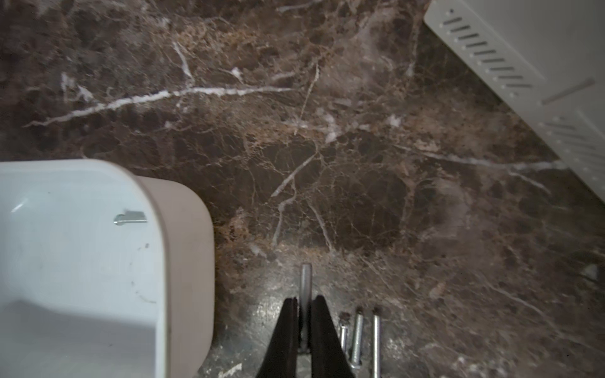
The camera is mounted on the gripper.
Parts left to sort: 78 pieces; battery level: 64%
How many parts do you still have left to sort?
I have 78 pieces left to sort.
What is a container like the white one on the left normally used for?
Holding or storing things.
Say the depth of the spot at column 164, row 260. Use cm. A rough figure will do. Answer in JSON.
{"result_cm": 10}
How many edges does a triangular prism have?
A triangular prism has nine edges.
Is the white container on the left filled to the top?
No, it is nearly empty.
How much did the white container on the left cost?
Can't tell from the photo.
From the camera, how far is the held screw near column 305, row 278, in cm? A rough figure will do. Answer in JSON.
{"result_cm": 10}
